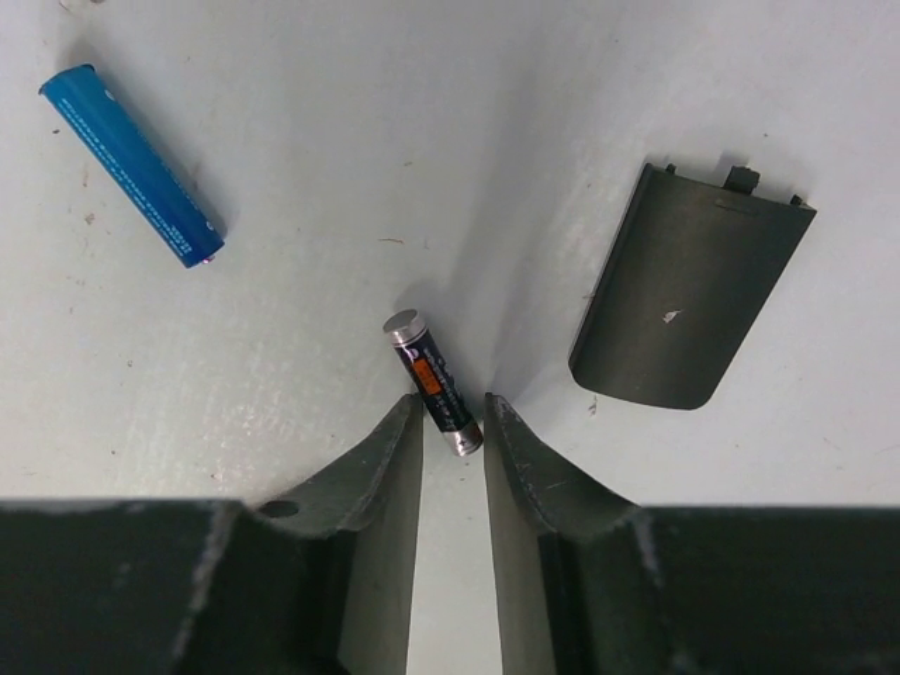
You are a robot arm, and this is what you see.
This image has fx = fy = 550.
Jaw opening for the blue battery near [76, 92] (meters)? 0.010 m
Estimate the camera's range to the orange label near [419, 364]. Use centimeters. 13.6 cm
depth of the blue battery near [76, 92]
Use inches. 4.1 in
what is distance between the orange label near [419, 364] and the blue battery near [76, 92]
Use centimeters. 9.0 cm
